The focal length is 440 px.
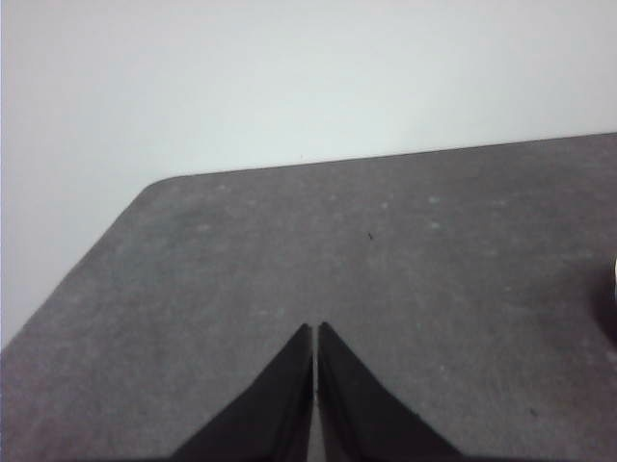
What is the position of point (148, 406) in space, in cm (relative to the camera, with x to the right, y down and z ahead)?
(-12.1, 12.7, 31.8)

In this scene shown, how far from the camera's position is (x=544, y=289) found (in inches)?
15.38

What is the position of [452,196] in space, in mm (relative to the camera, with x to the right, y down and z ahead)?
(181, -46, 580)

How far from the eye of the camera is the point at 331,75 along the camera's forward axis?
675mm

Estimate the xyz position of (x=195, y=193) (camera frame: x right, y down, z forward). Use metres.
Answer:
(-0.188, -0.059, 0.683)

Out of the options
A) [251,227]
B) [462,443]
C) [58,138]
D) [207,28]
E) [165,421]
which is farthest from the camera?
[58,138]

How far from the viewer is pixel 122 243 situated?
0.555m

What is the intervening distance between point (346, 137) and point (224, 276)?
0.360 metres

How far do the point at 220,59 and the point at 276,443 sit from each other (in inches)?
26.46

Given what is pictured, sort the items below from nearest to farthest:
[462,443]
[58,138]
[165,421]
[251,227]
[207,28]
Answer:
[462,443] → [165,421] → [251,227] → [207,28] → [58,138]

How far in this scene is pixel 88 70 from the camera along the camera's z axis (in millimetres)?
659

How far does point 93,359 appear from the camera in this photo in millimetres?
369

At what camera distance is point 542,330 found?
0.347m

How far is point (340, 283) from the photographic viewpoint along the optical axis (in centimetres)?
42.9

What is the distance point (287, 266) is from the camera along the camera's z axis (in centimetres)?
46.8

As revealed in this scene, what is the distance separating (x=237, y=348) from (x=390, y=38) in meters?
0.514

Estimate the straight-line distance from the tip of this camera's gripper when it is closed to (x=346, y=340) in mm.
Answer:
243

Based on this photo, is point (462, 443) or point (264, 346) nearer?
point (462, 443)

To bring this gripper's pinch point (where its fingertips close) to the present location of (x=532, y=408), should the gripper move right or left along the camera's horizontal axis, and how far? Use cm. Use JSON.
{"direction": "right", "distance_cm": 13.9}

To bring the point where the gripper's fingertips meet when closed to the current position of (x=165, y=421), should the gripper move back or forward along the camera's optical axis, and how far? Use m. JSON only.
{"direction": "forward", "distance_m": 0.182}

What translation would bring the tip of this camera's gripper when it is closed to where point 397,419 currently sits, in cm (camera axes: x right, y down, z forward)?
(1.3, 0.3, -4.7)

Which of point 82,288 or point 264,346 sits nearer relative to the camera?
point 264,346

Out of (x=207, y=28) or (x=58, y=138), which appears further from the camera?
(x=58, y=138)

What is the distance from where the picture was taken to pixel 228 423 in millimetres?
76

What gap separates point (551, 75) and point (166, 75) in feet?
1.954

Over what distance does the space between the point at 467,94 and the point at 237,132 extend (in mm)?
370

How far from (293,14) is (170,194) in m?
0.328
